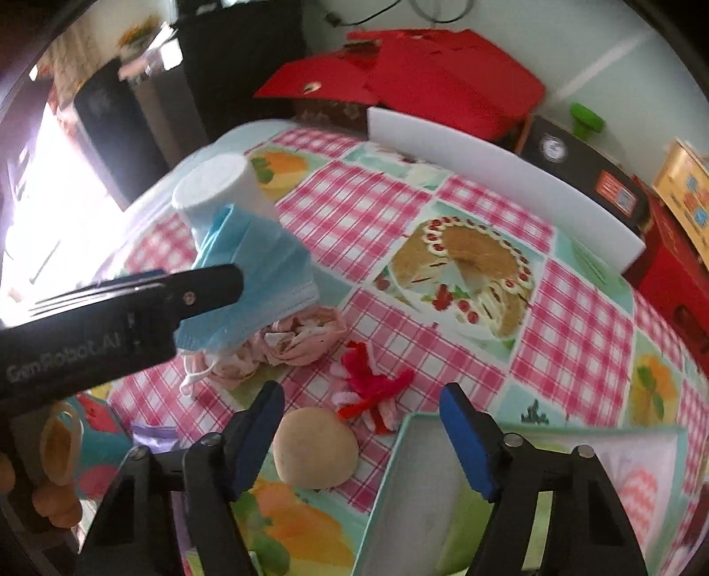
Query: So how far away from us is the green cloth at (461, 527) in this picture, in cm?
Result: 11.6 centimetres
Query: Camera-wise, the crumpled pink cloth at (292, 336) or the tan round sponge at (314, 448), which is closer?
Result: the tan round sponge
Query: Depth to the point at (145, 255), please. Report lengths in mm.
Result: 227 millimetres
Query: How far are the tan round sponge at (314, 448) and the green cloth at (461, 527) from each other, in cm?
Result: 10.2 centimetres
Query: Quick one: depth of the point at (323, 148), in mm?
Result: 293 millimetres
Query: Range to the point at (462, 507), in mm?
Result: 123 millimetres
